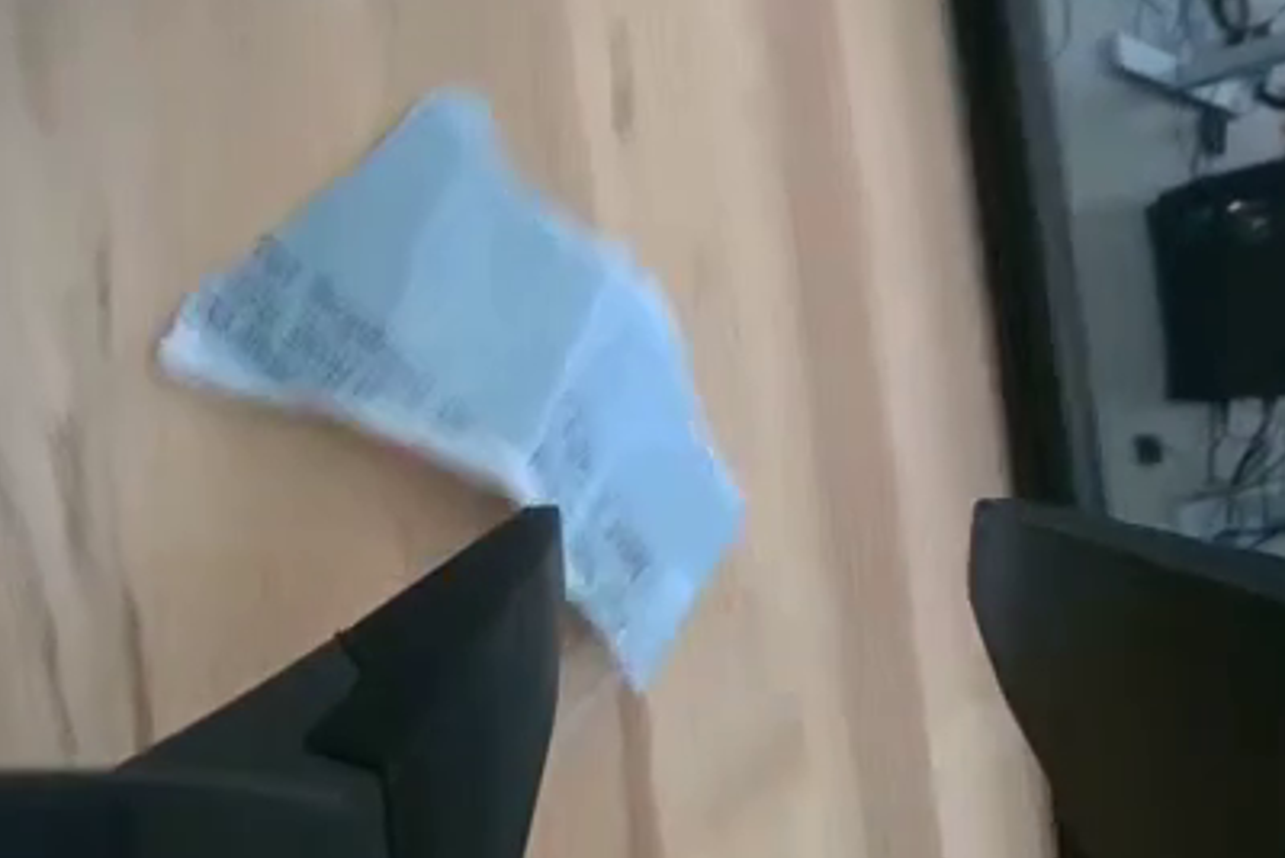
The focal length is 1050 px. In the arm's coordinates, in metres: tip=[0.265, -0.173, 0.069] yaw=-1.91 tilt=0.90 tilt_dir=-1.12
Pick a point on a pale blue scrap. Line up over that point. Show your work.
Pale blue scrap: at (451, 374)
Spot straight below the gripper: (407, 563)
Offset right in the picture ≈ 0.000 m
Offset up in the picture ≈ 0.029 m
Picture right, in the arm's axes = (cos(yaw), sin(yaw)) = (cos(-1.91), sin(-1.91)) = (-0.333, -0.943)
Picture up, in the arm's axes = (-sin(yaw), cos(yaw)) = (0.943, -0.333)
Move = offset right * picture right + offset up * picture up = 0.000 * (-0.333, -0.943) + 0.029 * (0.943, -0.333) = (0.027, -0.010) m
New position = tip + move = (0.265, -0.173) + (0.027, -0.010) = (0.292, -0.183) m
Distance to move = sqrt(0.027^2 + (-0.010)^2) = 0.029 m
Lined up before moving (within 0.02 m)? 0.029 >= 0.02, so no
